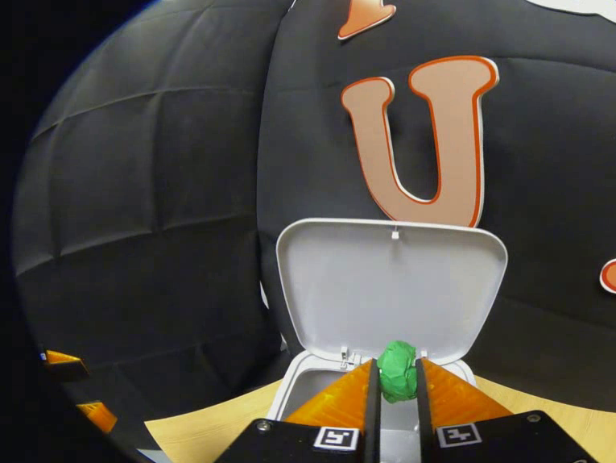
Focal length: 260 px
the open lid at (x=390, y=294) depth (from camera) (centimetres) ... 22.6
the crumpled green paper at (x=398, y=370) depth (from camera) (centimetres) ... 10.9
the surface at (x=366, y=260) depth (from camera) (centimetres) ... 21.6
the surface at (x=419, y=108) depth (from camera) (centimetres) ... 35.0
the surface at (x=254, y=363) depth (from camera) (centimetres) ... 74.5
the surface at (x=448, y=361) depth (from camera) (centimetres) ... 23.7
